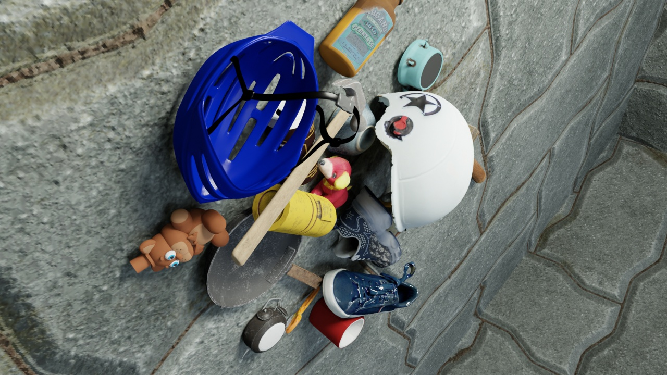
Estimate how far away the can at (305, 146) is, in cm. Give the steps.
Edges: (275, 111), (317, 173)
True span ≈ 11.1 cm
Apparent span = sqrt((317 - 275)^2 + (173 - 111)^2) = 75 px
Focal length ≈ 480 px
Depth = focal length * true span / apparent span = 480 * 11.1 / 75 = 71.0 cm
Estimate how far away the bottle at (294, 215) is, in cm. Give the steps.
Edges: (253, 201), (334, 224)
True span ≈ 13.5 cm
Apparent span = sqrt((334 - 253)^2 + (224 - 201)^2) = 84 px
Depth = focal length * true span / apparent span = 480 * 13.5 / 84 = 77.1 cm
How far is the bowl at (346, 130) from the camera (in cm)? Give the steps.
Edges: (338, 108), (338, 155)
True span ≈ 8.2 cm
Apparent span = 155 - 108 = 47 px
Depth = focal length * true span / apparent span = 480 * 8.2 / 47 = 83.7 cm
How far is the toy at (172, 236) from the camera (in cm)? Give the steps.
Edges: (129, 262), (226, 221)
True span ≈ 14.2 cm
Apparent span = sqrt((226 - 129)^2 + (262 - 221)^2) = 105 px
Depth = focal length * true span / apparent span = 480 * 14.2 / 105 = 64.9 cm
